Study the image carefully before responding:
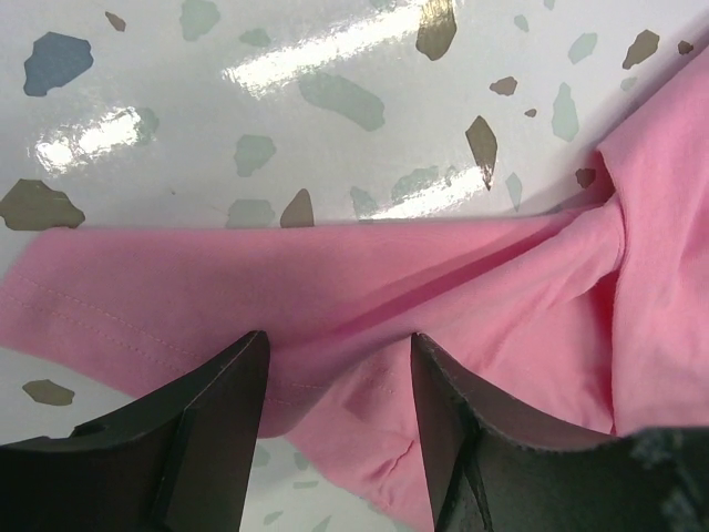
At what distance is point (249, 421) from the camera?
0.121m

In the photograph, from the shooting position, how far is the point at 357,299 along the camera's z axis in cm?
15.6

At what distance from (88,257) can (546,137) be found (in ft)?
0.539

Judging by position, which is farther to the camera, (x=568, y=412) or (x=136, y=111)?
(x=568, y=412)

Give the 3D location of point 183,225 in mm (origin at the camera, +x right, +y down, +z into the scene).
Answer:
(-55, -14, 132)

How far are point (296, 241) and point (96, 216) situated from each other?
5.9 cm

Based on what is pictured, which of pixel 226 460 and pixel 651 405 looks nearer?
pixel 226 460

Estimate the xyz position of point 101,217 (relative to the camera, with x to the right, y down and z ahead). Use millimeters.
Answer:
(-75, -15, 124)

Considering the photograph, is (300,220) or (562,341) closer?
(300,220)

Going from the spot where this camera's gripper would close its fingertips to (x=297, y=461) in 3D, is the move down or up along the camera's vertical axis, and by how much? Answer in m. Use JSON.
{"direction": "down", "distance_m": 0.054}

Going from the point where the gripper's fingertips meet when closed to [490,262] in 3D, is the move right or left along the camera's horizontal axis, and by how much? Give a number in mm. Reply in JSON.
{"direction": "right", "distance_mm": 58}

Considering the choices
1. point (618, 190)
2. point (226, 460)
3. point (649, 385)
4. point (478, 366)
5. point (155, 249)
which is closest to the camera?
point (226, 460)

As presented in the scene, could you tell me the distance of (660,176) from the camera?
0.166 m

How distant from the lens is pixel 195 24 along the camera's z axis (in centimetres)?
11.7

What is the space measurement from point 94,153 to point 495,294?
5.52 inches

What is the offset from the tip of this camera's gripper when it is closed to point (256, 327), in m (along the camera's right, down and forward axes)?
(-0.028, -0.004, 0.000)

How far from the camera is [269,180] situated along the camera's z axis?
13.7cm

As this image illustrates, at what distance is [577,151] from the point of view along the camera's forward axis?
6.83 inches

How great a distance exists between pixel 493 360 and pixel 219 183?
131 millimetres

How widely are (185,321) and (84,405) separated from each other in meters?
0.042

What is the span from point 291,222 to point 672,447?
123 millimetres

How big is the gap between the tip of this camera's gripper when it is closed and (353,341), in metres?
0.011

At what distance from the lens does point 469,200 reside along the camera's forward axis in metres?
0.164

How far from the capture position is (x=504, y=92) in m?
0.155

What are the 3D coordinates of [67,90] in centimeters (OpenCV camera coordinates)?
(-7.7, -4.7, 11.2)

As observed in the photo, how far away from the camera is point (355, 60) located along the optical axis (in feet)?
0.440

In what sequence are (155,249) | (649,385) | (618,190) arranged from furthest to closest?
(649,385)
(618,190)
(155,249)
